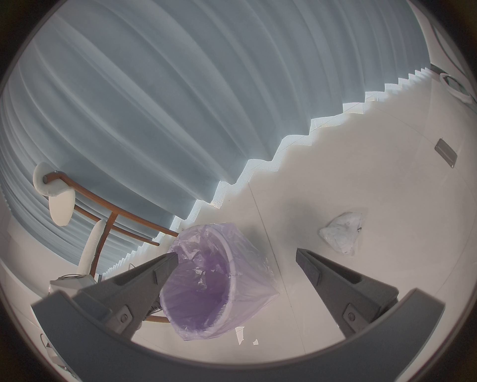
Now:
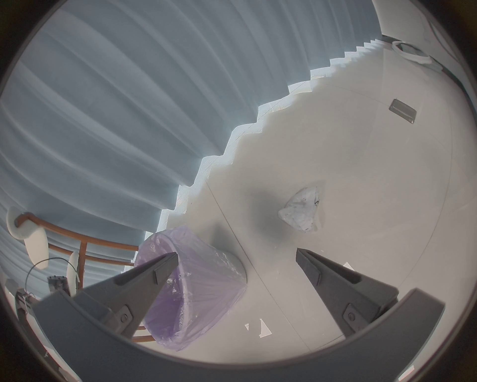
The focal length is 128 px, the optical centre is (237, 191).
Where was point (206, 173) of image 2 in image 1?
[249, 175]
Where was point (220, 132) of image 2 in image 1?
[272, 138]
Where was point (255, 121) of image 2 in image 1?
[307, 133]
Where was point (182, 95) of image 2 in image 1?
[245, 95]
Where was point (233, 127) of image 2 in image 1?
[283, 135]
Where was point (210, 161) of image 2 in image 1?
[255, 164]
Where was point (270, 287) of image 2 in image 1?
[293, 300]
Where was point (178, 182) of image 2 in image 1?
[220, 178]
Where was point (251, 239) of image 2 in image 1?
[286, 249]
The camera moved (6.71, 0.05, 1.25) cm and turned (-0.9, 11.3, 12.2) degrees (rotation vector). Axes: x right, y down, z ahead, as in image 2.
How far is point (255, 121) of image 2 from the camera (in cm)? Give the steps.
In image 1: (307, 133)
Lens distortion: too large to triangulate
Estimated depth ≈ 54.8 cm
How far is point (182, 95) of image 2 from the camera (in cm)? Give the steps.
In image 1: (245, 95)
Lens distortion: too large to triangulate
Estimated depth ≈ 33.7 cm
